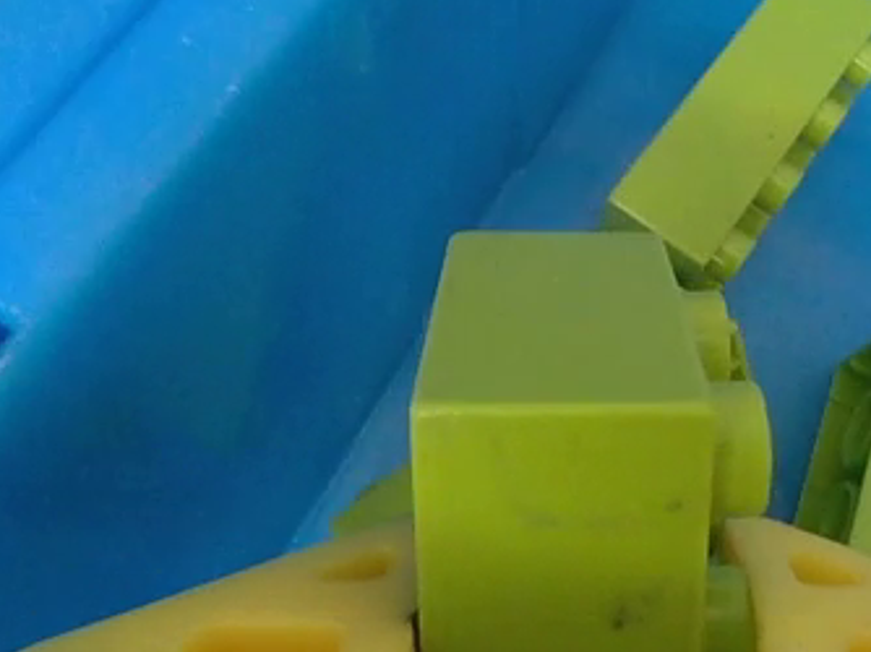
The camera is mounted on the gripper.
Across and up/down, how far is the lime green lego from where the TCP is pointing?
left: 0.1 inches and up: 1.0 inches
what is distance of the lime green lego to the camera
2.6 inches
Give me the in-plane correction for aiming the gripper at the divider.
left: 1.0 inches and up: 1.7 inches
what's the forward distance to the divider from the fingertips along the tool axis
0.4 inches
